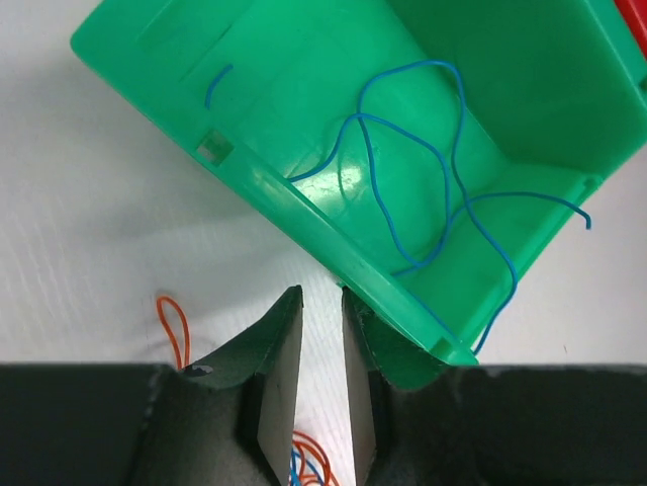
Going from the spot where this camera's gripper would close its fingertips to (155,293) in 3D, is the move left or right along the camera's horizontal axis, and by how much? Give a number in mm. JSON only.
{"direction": "left", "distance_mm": 71}

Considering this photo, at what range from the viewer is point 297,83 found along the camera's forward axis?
17.0 centimetres

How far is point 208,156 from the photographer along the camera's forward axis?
105 mm

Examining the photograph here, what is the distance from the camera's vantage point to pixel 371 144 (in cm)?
18.5

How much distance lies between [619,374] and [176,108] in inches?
4.28

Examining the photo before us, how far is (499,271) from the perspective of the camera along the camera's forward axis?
0.554 ft

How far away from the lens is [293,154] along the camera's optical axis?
174 mm

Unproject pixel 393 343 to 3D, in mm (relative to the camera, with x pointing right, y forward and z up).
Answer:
(15, 89, -21)

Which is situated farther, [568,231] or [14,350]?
[568,231]

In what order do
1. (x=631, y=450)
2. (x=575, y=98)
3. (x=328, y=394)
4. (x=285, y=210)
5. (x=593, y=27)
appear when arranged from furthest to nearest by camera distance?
(x=328, y=394) > (x=575, y=98) > (x=593, y=27) > (x=285, y=210) > (x=631, y=450)

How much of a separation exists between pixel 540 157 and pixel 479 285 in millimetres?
76

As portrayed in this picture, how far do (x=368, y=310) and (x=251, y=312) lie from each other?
83 mm

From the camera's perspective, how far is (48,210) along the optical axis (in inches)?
5.88

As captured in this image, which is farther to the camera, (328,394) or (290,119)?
(328,394)

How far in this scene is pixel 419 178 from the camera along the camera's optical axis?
0.197 m

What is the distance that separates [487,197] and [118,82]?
0.564 ft

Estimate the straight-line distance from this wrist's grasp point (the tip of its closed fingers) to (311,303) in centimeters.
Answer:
4.3

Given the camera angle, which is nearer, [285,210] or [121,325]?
[285,210]

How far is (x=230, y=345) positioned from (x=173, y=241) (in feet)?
0.297

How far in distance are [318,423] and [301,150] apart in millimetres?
137

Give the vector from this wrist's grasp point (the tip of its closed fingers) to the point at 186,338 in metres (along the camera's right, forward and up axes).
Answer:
(-0.060, 0.025, -0.022)

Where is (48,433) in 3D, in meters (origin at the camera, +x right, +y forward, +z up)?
(-0.021, 0.030, -0.014)

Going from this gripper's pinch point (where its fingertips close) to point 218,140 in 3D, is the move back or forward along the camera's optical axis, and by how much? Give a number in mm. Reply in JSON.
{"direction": "back", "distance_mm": 43}

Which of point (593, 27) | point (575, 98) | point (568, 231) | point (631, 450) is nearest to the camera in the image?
point (631, 450)

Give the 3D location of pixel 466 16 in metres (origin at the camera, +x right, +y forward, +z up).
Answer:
(0.059, 0.165, 0.097)

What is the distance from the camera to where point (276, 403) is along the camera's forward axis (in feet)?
0.275

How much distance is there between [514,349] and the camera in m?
0.238
